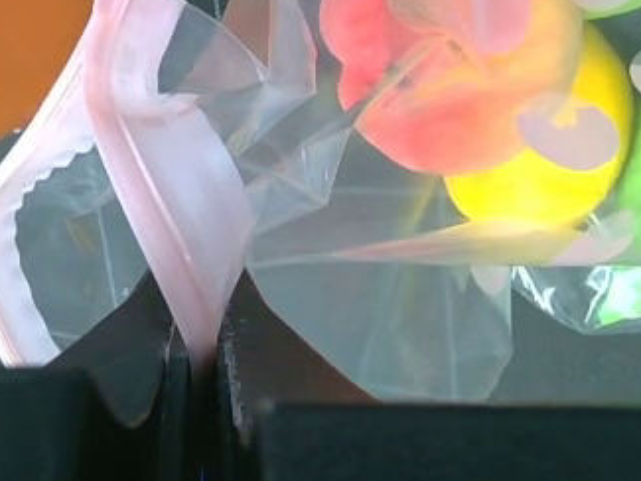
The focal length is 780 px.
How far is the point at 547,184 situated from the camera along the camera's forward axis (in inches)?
11.25

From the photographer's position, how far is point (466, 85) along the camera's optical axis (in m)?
0.29

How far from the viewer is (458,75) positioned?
29.0 centimetres

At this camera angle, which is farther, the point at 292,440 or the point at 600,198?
the point at 600,198

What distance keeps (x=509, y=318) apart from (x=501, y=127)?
0.12m

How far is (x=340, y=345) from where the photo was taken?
352 mm

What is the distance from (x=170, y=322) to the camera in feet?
0.32

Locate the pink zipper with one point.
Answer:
[152, 164]

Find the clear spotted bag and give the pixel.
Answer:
(525, 261)

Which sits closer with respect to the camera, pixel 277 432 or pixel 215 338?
pixel 277 432

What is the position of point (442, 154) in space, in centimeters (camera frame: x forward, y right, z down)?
(29.5, 4.5, -3.2)

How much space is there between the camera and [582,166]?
11.06 inches

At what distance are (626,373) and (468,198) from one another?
12.6 cm

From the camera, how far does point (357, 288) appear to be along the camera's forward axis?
0.35 meters

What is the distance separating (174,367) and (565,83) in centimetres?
22.7

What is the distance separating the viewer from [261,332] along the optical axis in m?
0.10

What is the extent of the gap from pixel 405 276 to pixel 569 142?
0.349 feet

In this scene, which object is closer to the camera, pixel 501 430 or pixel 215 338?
pixel 501 430

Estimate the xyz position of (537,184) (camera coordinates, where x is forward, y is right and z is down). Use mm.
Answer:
(287, 76, -21)

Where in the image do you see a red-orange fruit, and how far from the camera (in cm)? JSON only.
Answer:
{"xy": [446, 44], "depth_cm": 29.1}
